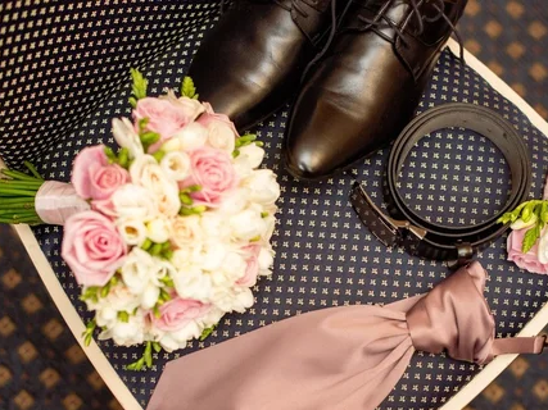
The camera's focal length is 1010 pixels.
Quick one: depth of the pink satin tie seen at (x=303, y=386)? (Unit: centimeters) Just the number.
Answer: 94.0
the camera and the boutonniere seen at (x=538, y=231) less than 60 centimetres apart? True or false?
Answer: False
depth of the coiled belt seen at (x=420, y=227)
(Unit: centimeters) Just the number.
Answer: 95.9
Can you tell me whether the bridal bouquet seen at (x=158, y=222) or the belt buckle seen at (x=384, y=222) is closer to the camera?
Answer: bridal bouquet
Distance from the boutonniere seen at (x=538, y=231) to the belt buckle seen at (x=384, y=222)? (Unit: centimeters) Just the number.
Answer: 14.8
